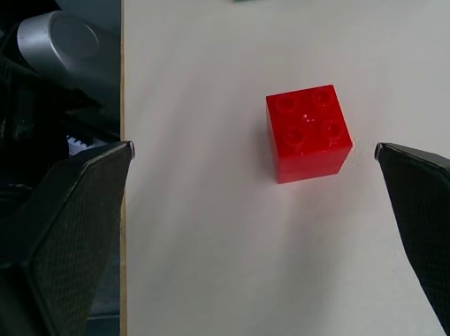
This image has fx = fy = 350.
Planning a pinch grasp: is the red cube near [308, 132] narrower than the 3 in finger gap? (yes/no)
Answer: Yes
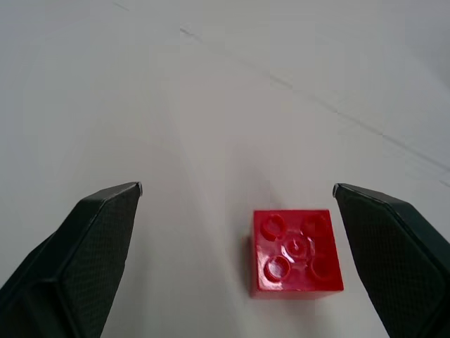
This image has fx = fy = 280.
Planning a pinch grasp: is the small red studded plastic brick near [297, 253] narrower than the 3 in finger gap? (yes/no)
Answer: Yes
